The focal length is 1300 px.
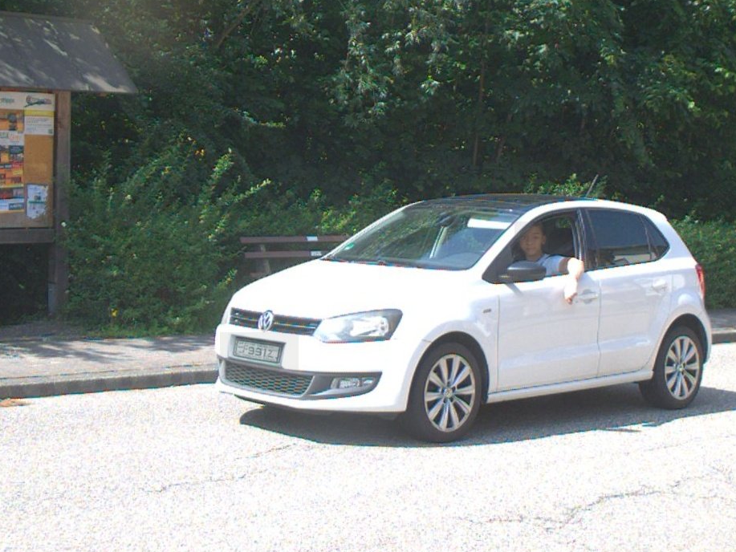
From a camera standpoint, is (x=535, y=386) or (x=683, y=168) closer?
(x=535, y=386)

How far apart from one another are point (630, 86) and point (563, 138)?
247 cm

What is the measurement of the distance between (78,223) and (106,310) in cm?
85

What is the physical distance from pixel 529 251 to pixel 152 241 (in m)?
4.19

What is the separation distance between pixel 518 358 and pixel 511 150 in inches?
457

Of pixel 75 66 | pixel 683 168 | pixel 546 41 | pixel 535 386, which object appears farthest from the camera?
pixel 683 168

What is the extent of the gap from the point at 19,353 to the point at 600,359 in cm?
441

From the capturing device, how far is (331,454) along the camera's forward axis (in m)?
7.20

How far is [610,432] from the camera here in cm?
822

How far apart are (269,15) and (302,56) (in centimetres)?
74

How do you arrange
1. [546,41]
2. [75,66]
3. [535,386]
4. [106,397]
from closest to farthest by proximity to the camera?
[535,386] → [106,397] → [75,66] → [546,41]

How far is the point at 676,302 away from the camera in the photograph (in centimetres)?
925

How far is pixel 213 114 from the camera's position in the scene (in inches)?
581

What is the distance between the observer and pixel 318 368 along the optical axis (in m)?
8.09

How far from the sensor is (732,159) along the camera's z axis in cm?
2031

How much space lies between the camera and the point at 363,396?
25.6ft

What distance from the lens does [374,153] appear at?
17919 millimetres

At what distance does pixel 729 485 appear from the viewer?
707 centimetres

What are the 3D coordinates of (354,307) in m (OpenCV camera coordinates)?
(-0.09, 0.18, 7.93)

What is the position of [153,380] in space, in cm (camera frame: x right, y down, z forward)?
(-157, 73, 950)

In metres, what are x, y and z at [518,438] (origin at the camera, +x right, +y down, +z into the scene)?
(0.90, 0.93, 7.81)

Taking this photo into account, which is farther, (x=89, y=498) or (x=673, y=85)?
(x=673, y=85)

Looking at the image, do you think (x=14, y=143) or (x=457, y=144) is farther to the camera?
(x=457, y=144)
